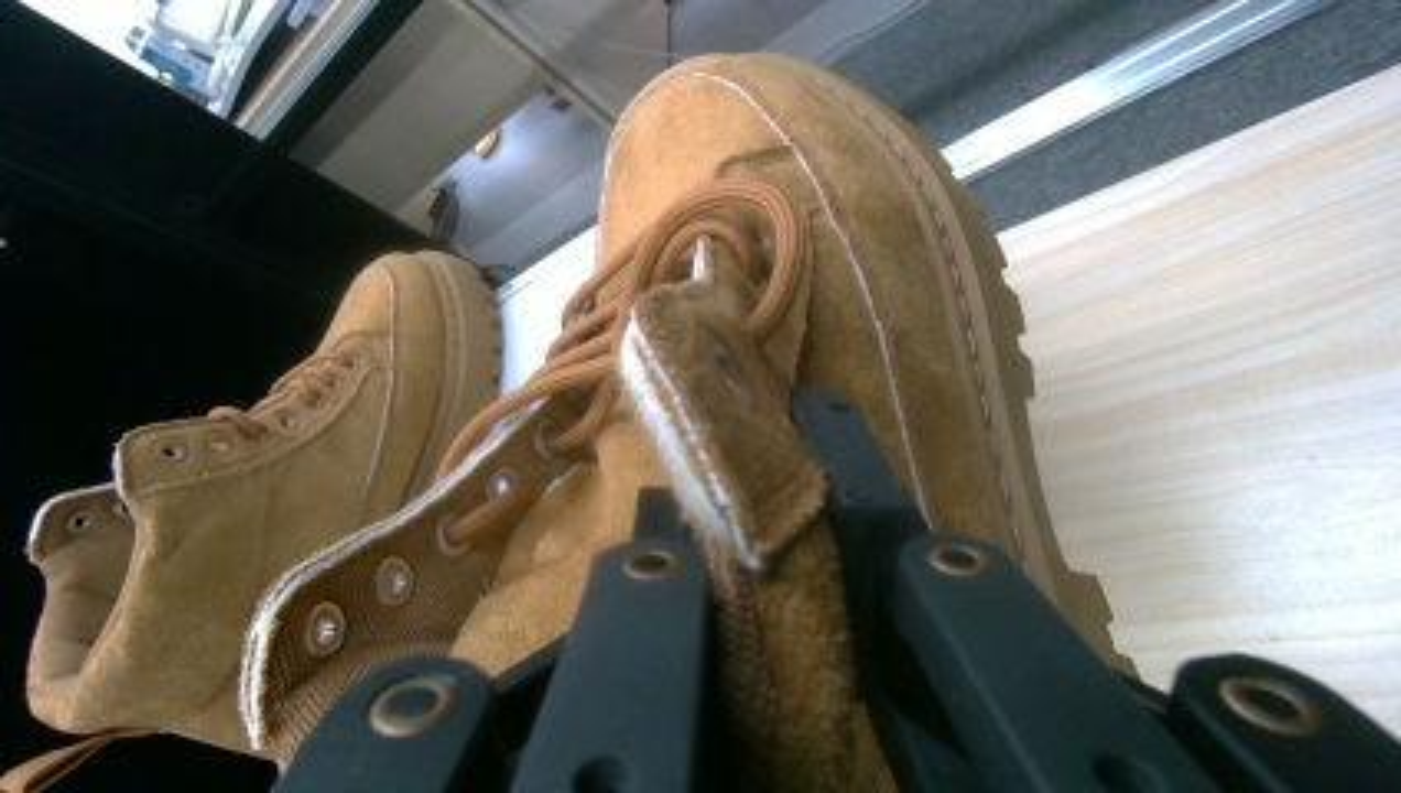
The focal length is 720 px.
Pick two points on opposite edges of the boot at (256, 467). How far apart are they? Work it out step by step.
Actual span ≈ 25.0 cm
Opposite edges: (76, 731), (401, 256)
Span in pixels = sqrt((401 - 76)^2 + (731 - 256)^2) = 576 px
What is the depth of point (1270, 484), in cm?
28.9
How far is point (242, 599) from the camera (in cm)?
25.9
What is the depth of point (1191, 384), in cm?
31.9
